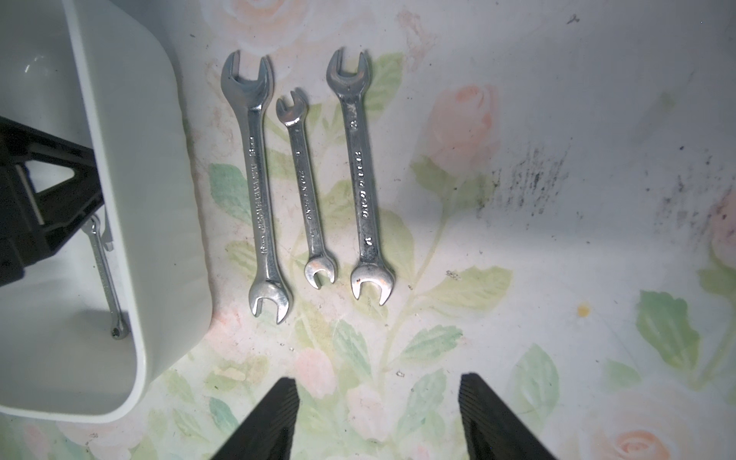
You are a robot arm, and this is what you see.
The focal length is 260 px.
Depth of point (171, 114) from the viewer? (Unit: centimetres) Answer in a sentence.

Along the camera's viewing axis, point (171, 114) is 16.9 cm out.

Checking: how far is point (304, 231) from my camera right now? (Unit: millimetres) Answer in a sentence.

The camera sees point (304, 231) at a depth of 185 mm.

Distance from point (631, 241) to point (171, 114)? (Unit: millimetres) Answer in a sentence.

Between point (171, 114) and point (631, 241), the distance is 293 mm.

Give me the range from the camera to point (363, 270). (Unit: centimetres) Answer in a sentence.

Point (363, 270) sits 17.7 cm from the camera.

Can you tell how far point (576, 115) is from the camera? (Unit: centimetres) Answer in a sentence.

Measured from the camera, point (576, 115) is 14.6 cm away.

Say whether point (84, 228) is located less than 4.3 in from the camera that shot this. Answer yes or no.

No.

